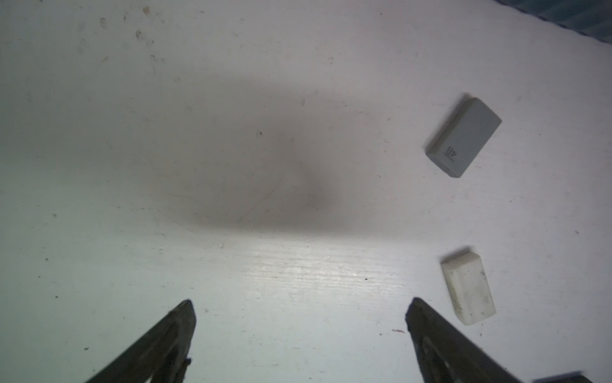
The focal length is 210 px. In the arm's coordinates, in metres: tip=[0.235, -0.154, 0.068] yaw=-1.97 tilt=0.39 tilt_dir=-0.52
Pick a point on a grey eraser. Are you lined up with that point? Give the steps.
Grey eraser: pixel (475, 123)
Where the gripper would land: (298, 256)
Offset right in the picture ≈ 0.114 m
Offset up in the picture ≈ 0.086 m
Picture right, in the arm's axes = (cos(yaw), sin(yaw)) = (cos(-1.97), sin(-1.97)) = (-0.389, -0.921)
Picture up, in the arm's axes = (-sin(yaw), cos(yaw)) = (0.921, -0.389)
Move = offset right · picture right + offset up · picture up = 0.114 · (-0.389, -0.921) + 0.086 · (0.921, -0.389) = (0.035, -0.138) m
New position = tip + move = (0.235, -0.154) + (0.035, -0.138) = (0.270, -0.292) m
Distance to move = √(0.035² + (-0.138)²) = 0.142 m
Lined up (within 0.02 m)? 0.142 ≥ 0.02, so no
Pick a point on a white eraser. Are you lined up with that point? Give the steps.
White eraser: pixel (462, 270)
Where the gripper would land: (298, 256)
Offset right in the picture ≈ 0.114 m
Offset up in the picture ≈ -0.008 m
Picture right, in the arm's axes = (cos(yaw), sin(yaw)) = (cos(-1.97), sin(-1.97)) = (-0.389, -0.921)
Picture up, in the arm's axes = (-sin(yaw), cos(yaw)) = (0.921, -0.389)
Move = offset right · picture right + offset up · picture up = 0.114 · (-0.389, -0.921) + (-0.008) · (0.921, -0.389) = (-0.052, -0.102) m
New position = tip + move = (0.235, -0.154) + (-0.052, -0.102) = (0.183, -0.256) m
Distance to move = √((-0.052)² + (-0.102)²) = 0.114 m
Lined up (within 0.02 m)? 0.114 ≥ 0.02, so no
